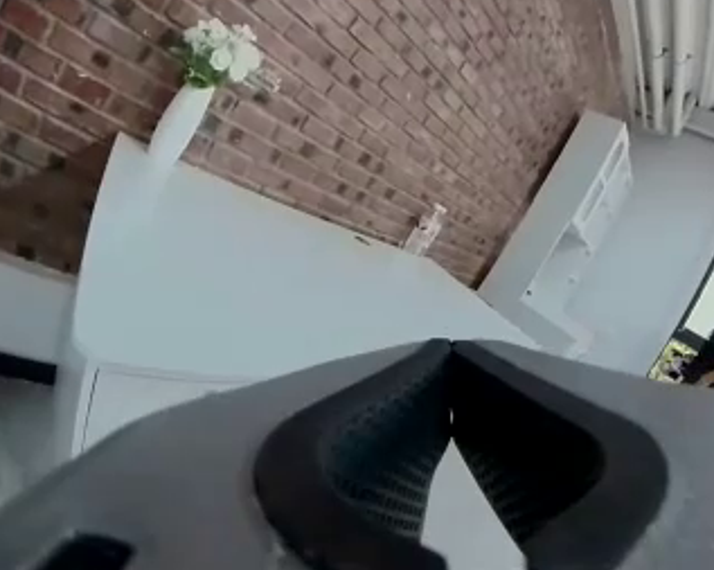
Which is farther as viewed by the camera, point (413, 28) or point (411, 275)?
point (411, 275)

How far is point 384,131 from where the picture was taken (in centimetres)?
100.8

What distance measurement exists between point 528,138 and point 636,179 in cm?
164.8

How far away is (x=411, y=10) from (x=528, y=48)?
2.217 ft

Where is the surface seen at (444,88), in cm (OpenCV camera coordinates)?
(28.3, -67.0, 100.9)

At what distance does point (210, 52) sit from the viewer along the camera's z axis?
0.526 m

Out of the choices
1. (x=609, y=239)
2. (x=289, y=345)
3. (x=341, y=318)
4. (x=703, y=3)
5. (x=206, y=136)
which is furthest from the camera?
(x=609, y=239)

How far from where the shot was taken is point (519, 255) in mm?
1742

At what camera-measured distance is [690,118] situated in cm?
175.8

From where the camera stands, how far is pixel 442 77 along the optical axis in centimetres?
97.1

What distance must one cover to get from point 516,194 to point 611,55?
1213 mm

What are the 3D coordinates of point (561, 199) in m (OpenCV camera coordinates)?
(1.102, -0.420, 1.580)

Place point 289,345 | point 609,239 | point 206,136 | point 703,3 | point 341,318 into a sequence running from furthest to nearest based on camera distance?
1. point 609,239
2. point 703,3
3. point 206,136
4. point 341,318
5. point 289,345

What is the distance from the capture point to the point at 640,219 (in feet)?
6.983

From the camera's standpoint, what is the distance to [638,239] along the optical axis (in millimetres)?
2143

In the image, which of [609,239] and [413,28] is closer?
[413,28]

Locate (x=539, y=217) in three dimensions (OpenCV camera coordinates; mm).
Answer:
(996, -335, 1671)

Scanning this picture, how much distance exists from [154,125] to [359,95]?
54.3 centimetres

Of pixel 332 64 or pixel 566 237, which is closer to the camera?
pixel 332 64

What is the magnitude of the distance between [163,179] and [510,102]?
1322 millimetres

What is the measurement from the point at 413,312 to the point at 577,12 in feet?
5.409

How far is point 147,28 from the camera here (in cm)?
55.4

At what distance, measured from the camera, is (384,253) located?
117.9cm
